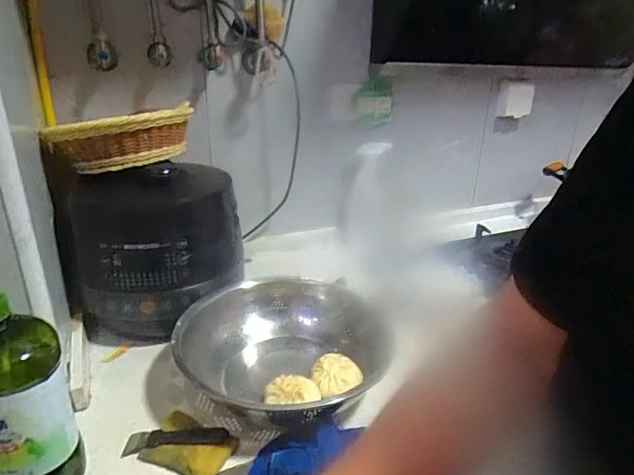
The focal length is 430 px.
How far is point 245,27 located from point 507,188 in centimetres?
96.5

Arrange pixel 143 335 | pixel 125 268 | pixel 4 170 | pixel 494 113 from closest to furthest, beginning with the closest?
pixel 4 170 < pixel 125 268 < pixel 143 335 < pixel 494 113

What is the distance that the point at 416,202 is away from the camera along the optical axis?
1.319m

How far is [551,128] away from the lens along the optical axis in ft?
4.467

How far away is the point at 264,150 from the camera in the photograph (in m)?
1.278

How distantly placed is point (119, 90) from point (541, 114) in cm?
118.4

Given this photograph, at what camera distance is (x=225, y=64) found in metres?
0.922

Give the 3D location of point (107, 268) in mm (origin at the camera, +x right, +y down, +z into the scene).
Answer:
(-320, 47, 660)

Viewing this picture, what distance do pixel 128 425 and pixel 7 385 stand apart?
0.655 ft

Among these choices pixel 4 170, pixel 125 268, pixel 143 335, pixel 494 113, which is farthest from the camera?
pixel 494 113

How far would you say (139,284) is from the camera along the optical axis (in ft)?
2.210

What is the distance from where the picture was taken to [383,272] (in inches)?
52.61

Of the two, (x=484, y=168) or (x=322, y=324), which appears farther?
(x=484, y=168)

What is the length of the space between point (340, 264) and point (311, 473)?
2.581 feet

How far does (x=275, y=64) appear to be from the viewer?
0.889m

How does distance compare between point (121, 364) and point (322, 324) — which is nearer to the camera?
point (121, 364)

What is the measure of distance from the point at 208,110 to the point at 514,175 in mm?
978

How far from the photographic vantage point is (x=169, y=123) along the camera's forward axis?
2.322ft

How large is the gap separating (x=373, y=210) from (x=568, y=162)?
0.641 meters

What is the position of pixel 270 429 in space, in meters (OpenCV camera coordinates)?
(-0.061, 0.252, 0.566)

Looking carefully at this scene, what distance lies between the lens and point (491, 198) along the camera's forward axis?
4.611 feet

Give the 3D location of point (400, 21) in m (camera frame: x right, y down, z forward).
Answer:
(0.228, -0.593, 1.183)

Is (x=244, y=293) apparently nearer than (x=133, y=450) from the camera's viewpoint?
No
